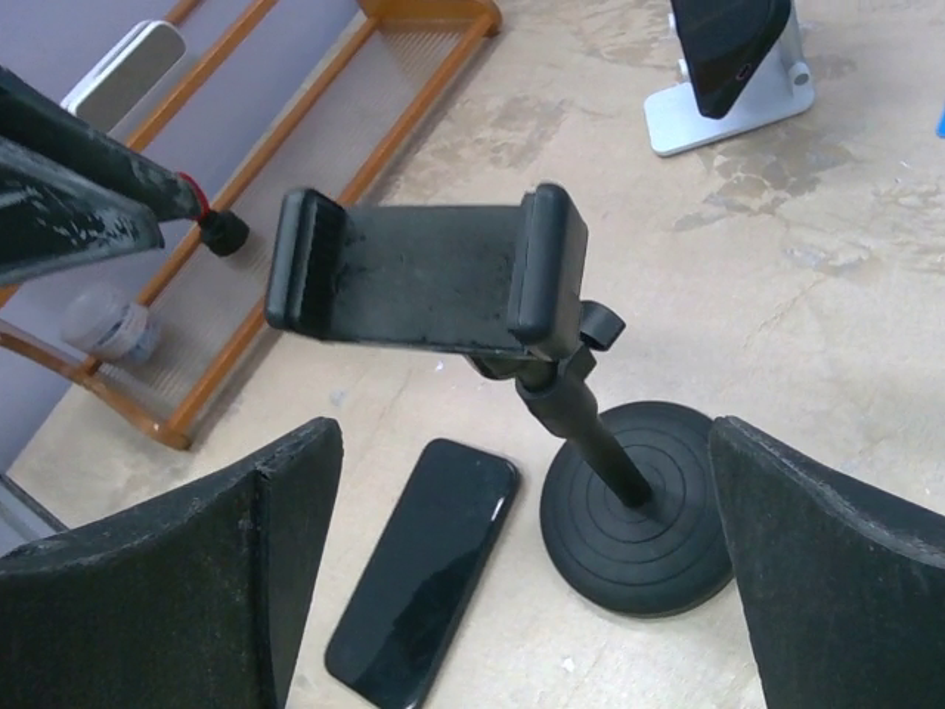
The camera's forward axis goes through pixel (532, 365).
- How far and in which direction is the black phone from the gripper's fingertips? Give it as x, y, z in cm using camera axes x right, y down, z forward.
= (-5.9, 9.8, 21.4)
